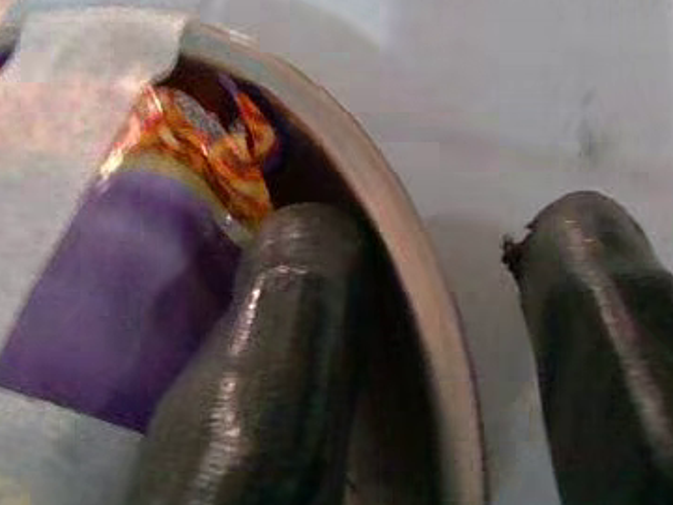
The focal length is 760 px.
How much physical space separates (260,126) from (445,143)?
1.33 inches

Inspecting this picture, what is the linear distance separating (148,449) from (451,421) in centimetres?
3.5

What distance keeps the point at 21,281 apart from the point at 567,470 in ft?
0.226

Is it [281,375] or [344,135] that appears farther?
[344,135]

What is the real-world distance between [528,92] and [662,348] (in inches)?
2.92

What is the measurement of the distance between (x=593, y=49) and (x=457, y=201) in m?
0.038

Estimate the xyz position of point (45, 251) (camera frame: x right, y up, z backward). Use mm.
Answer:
(-38, 0, -99)

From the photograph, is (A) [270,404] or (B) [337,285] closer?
(A) [270,404]

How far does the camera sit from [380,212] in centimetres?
10.3

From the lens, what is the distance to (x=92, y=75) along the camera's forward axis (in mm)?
115

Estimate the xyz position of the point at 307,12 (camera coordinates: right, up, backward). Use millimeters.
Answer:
(-6, 50, -152)

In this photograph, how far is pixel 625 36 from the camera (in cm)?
12.8

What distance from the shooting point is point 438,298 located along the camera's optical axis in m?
0.096

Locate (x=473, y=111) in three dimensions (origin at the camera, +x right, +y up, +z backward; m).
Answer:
(0.024, 0.025, -0.131)

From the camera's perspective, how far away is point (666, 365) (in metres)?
0.064

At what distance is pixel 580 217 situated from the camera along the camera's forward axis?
9.0 centimetres

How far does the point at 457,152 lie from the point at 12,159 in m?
0.070

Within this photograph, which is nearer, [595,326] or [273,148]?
[595,326]

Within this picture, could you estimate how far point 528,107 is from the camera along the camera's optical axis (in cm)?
12.9

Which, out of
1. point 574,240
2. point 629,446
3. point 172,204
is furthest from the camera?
point 172,204

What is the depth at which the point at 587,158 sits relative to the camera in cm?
12.2

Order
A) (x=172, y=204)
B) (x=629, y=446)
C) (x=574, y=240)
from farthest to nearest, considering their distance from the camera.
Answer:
(x=172, y=204), (x=574, y=240), (x=629, y=446)

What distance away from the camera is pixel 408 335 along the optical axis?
9.6 cm
